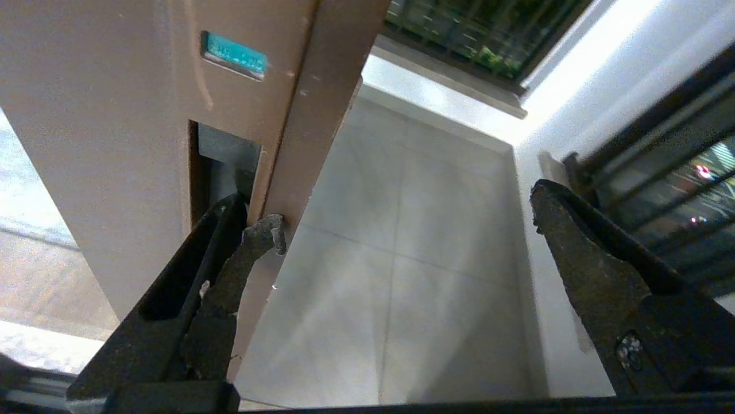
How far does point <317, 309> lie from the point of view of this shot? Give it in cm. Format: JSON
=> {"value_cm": 112.4}
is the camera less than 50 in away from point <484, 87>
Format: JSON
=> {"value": false}
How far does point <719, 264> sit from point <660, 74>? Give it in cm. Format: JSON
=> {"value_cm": 59.6}
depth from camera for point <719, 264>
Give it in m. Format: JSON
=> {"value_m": 0.975}
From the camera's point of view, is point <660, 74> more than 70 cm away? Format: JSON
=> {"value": true}
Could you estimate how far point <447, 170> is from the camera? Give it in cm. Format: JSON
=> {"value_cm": 155.3}
